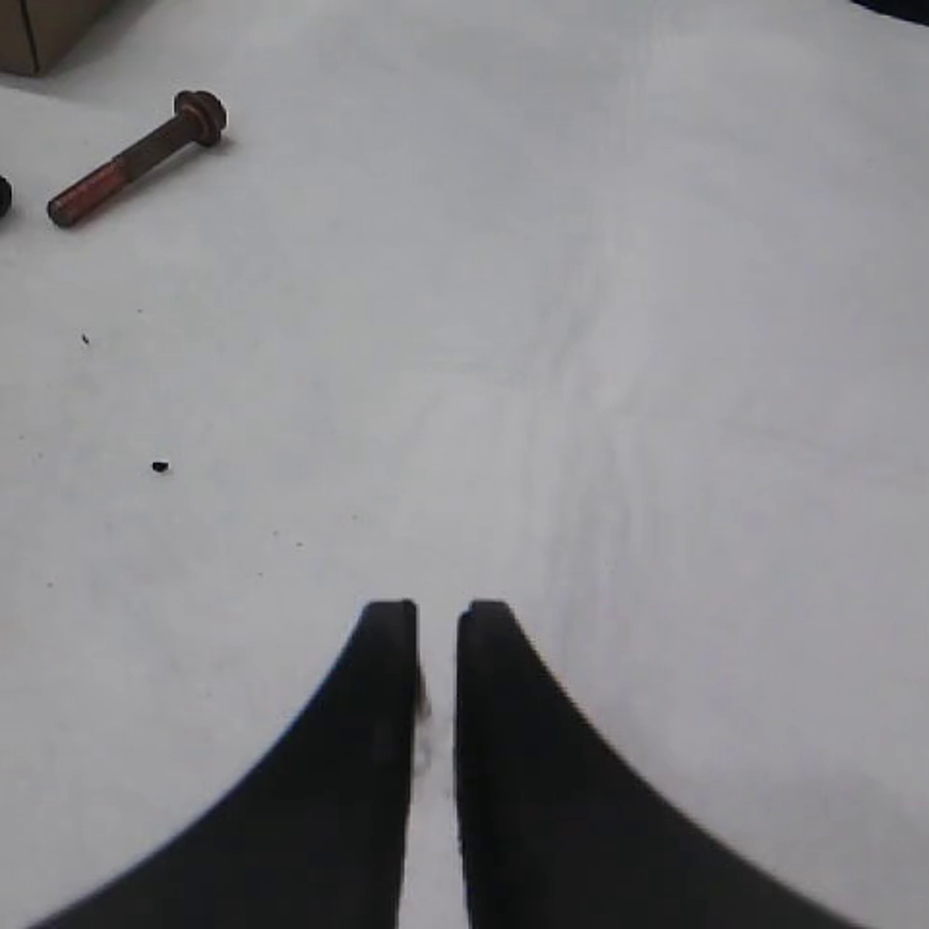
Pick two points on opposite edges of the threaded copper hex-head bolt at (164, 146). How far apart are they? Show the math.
Real size ≈ 6.9 cm
Edge pixels: (68, 227), (218, 101)
Size in the image = √((218 − 68)² + (227 − 101)²) = 196 px
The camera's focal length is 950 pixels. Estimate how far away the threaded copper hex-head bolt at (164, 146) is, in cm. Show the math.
Depth = focal length × real size / size in the image = 950 × 6.9 / 196 = 33.4 cm
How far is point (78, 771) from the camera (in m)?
0.20
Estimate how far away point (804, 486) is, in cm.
28.1
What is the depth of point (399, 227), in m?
0.34
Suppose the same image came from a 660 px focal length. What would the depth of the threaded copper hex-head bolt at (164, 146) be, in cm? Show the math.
Depth = focal length × real size / size in the image = 660 × 6.9 / 196 = 23.2 cm
